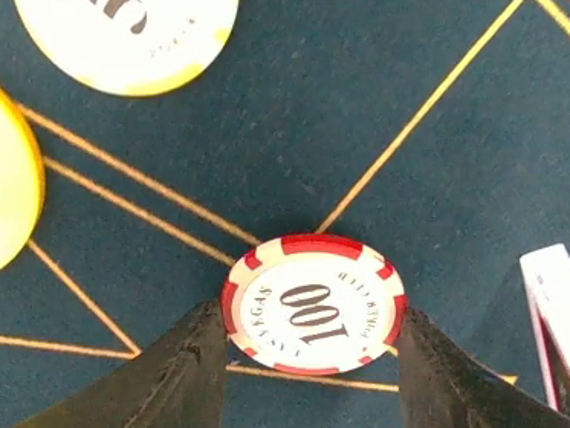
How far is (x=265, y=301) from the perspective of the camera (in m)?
0.142

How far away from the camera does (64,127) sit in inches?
5.30

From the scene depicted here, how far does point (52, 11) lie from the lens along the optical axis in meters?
0.124

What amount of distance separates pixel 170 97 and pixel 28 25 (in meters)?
0.028

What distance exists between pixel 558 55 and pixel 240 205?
72 mm

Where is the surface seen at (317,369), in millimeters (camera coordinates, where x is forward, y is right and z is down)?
(151, 8, 36)

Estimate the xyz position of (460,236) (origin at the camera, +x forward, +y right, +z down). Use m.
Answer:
(0.147, 0.040, 0.005)

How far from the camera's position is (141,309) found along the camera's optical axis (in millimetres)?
153

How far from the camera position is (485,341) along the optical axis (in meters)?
0.160

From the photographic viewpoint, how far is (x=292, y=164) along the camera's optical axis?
5.47 inches

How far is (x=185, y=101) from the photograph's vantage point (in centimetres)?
13.3

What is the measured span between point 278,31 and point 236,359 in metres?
0.078

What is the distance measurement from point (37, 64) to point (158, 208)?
3.6cm

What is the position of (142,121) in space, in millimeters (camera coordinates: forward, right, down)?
(134, -28, -18)

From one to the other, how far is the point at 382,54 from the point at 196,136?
0.041 m

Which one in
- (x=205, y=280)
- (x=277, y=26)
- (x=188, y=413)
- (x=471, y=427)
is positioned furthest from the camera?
(x=205, y=280)

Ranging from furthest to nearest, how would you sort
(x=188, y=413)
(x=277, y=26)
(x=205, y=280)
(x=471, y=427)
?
1. (x=205, y=280)
2. (x=277, y=26)
3. (x=188, y=413)
4. (x=471, y=427)

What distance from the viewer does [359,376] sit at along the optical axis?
0.535 feet

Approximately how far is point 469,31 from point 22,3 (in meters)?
0.084

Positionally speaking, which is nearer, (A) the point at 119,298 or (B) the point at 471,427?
(B) the point at 471,427

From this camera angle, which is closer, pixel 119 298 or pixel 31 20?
pixel 31 20

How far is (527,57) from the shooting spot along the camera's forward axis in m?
0.131
